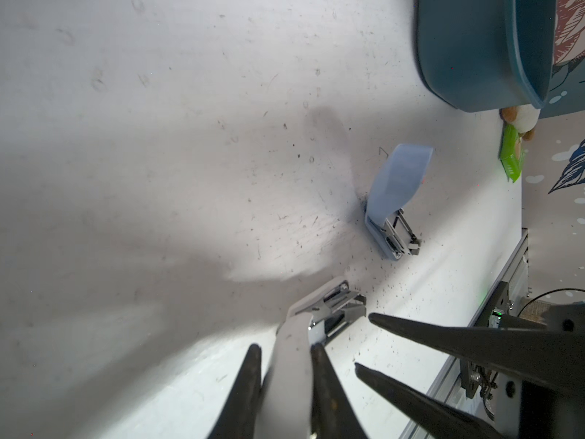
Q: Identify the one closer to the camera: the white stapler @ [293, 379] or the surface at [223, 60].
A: The white stapler @ [293, 379]
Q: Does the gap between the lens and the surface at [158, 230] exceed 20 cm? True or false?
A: False
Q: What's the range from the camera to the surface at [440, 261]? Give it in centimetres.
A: 27 cm
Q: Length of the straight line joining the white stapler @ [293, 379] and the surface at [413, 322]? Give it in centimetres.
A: 7 cm
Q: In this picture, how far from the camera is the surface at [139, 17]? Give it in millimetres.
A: 85 mm
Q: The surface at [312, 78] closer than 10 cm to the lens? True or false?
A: False
